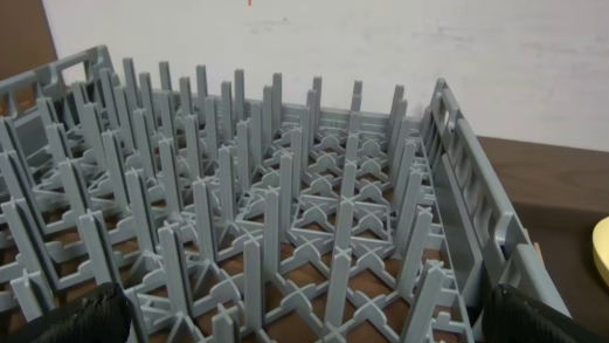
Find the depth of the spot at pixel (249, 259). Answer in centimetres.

23.2 cm

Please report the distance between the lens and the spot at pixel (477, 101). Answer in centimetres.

57.1 cm

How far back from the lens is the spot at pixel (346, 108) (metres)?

0.607 m

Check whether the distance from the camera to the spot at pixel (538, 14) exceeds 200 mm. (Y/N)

Y

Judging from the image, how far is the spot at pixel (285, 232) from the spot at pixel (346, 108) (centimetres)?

31.4 cm

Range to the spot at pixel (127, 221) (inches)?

13.2 in

